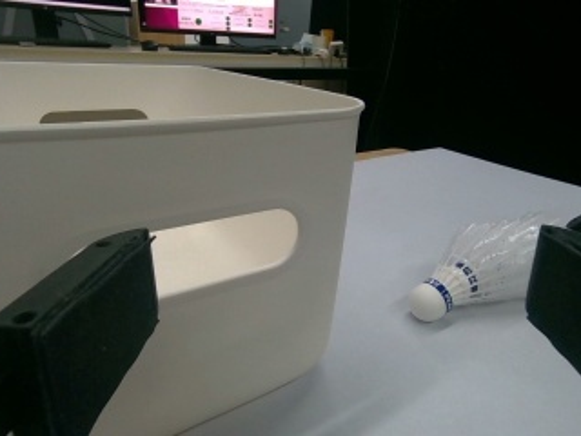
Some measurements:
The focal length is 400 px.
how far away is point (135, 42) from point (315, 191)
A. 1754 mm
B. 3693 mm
A
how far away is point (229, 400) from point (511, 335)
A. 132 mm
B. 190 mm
B
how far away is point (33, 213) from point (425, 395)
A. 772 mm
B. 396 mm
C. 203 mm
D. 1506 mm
C
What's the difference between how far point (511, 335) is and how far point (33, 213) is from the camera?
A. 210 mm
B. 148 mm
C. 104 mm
B
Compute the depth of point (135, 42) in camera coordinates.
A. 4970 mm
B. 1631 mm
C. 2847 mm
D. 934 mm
B
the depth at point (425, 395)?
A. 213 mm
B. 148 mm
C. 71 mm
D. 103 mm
A
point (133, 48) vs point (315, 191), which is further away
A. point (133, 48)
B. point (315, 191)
A
